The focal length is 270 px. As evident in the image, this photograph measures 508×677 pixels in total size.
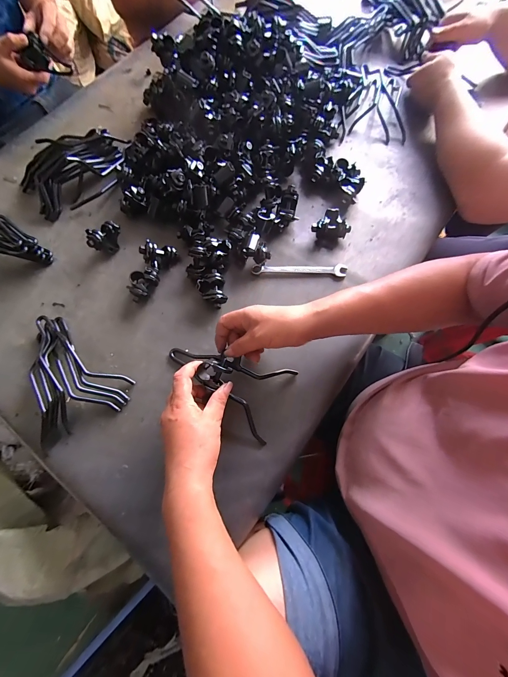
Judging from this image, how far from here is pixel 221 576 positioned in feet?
0.791

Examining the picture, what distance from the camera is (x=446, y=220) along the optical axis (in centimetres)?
52.9

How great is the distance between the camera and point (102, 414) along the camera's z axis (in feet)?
1.356

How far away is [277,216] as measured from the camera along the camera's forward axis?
1.658 ft

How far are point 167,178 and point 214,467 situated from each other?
48.0 cm

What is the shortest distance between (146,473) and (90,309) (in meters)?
0.298

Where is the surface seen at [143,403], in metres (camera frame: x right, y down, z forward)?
(-0.174, 0.103, 0.423)

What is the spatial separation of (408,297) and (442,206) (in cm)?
31.5

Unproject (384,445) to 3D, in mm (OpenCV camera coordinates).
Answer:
(160, 132, 342)

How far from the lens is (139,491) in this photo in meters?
0.369

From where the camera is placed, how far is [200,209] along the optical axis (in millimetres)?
512

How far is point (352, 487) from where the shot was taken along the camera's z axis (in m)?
0.364

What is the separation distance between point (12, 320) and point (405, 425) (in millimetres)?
643

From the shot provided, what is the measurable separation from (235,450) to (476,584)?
27.1 centimetres

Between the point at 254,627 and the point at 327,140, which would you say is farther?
the point at 327,140

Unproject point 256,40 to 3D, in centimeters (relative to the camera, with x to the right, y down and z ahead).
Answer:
(0.2, -58.6, 53.8)

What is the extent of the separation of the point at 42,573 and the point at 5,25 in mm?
1159

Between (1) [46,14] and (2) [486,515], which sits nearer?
(2) [486,515]

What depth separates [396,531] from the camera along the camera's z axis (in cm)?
26.1

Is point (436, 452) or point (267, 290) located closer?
point (436, 452)

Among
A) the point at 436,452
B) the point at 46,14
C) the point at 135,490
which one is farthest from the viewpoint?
the point at 46,14

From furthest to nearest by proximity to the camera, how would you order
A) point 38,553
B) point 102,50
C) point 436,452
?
point 102,50, point 38,553, point 436,452

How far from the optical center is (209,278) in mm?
461
